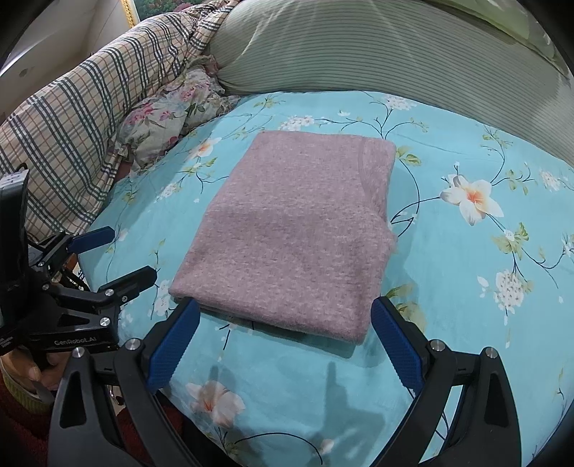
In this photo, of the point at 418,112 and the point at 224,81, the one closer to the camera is the point at 418,112.
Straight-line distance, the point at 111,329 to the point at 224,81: 805 mm.
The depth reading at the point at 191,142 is 543 mm.
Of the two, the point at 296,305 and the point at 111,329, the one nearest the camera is the point at 111,329.
